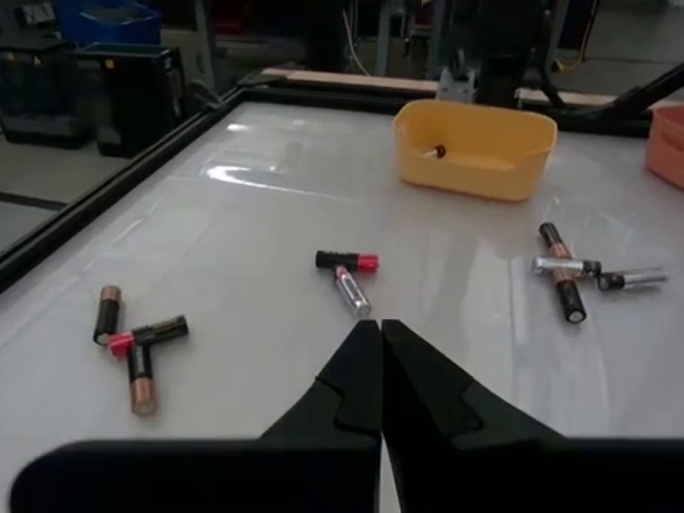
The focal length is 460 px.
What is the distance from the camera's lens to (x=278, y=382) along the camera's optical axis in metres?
0.280

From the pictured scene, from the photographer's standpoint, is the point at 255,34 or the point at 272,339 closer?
the point at 272,339

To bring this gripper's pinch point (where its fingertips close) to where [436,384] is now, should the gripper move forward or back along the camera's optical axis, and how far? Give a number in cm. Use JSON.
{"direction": "back", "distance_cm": 3.8}

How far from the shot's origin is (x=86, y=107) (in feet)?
8.142

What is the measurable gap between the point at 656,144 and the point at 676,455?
1.879ft

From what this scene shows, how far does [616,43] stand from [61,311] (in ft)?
15.905

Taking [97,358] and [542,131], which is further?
[542,131]

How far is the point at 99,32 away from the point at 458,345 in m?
3.325

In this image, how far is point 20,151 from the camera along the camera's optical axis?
2467mm

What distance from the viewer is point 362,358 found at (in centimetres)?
8.2

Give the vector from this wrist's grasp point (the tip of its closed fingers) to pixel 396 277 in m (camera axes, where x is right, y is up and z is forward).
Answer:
(0.035, 0.004, 0.255)

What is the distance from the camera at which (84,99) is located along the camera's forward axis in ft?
8.041

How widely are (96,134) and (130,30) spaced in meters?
0.782

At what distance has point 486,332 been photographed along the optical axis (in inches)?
12.48

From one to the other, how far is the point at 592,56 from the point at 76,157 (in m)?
3.766

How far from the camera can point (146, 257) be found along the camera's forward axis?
379mm

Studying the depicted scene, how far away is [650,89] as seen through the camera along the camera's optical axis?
56.4cm

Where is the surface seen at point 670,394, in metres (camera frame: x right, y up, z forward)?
(0.198, -0.083, 0.278)

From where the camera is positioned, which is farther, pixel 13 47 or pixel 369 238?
pixel 13 47

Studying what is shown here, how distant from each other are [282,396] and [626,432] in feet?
0.639

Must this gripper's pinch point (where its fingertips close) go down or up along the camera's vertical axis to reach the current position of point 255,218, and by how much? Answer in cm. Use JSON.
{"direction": "up", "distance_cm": 5.5}

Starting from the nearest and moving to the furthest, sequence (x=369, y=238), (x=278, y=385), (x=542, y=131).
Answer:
(x=278, y=385) < (x=369, y=238) < (x=542, y=131)

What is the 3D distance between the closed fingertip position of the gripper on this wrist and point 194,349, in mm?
221

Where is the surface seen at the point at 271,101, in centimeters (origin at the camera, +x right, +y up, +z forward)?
(-10.5, 23.0, 68.5)

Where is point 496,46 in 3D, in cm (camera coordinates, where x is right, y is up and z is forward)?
(18.9, 25.7, 56.7)

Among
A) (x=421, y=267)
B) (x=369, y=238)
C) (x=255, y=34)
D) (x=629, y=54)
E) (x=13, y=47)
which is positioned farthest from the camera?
(x=629, y=54)

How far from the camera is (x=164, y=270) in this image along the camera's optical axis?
366 mm
